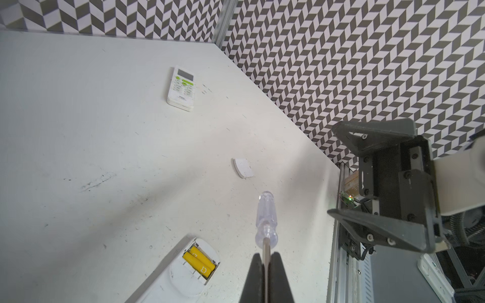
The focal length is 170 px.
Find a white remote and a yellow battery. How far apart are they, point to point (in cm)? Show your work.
White remote: at (182, 86), depth ~ 41.1 cm
Yellow battery: at (197, 265), depth ~ 23.2 cm
Offset in the image plane ~ 32.4 cm
Depth offset = 41.1 - 23.2 = 17.9 cm
Total distance = sqrt(offset in the image plane**2 + depth offset**2) = sqrt(32.4**2 + 17.9**2) = 37.0 cm
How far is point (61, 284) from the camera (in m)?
0.171
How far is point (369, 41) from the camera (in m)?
0.549
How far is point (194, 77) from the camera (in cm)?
45.9
